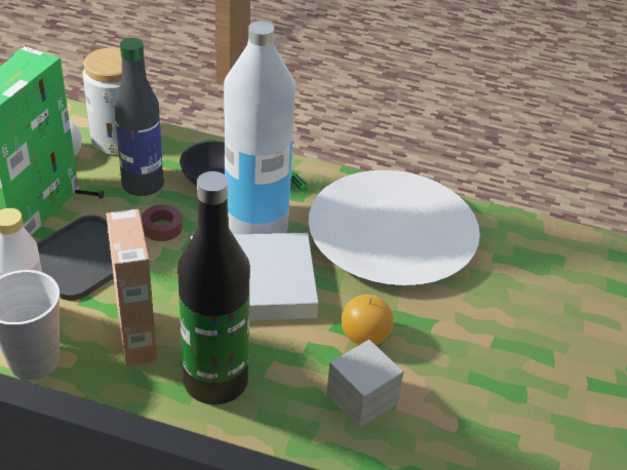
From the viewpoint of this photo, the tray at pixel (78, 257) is 125.1 centimeters away.
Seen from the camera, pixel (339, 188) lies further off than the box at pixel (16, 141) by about 18.5 centimeters.
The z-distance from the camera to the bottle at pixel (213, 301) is 97.4 centimeters.
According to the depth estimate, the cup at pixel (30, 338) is 104.3 centimeters from the camera.
